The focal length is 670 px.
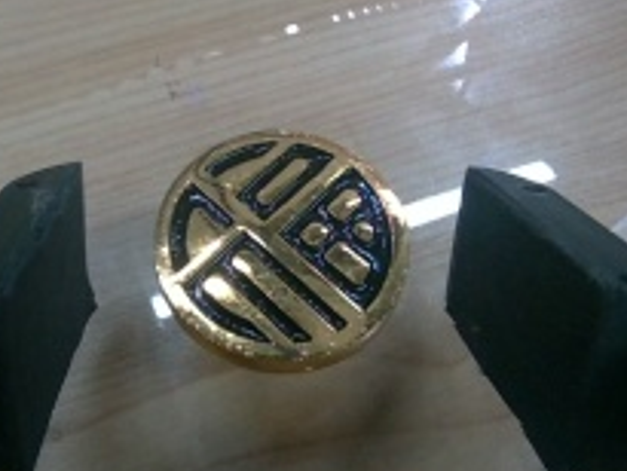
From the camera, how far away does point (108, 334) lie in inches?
4.43

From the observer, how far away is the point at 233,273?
8.4 cm

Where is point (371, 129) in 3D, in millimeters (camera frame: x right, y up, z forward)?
(11, 21, 135)

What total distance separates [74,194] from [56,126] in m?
0.048

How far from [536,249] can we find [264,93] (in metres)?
0.072

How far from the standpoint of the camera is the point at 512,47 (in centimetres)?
14.8

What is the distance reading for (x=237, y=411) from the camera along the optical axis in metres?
0.109

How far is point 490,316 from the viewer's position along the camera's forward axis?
9.2 cm

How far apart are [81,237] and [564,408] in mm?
65

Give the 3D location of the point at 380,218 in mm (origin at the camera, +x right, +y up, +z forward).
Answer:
(8, 2, 89)

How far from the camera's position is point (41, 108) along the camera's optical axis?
0.131 metres

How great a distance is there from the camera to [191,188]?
88 mm

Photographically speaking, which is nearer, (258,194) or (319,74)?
(258,194)

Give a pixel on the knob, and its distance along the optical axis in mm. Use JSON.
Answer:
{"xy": [276, 249], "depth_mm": 86}

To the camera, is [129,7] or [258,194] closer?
[258,194]

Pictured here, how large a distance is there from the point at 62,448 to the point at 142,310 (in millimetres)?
26

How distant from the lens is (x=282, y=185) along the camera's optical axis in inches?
3.54
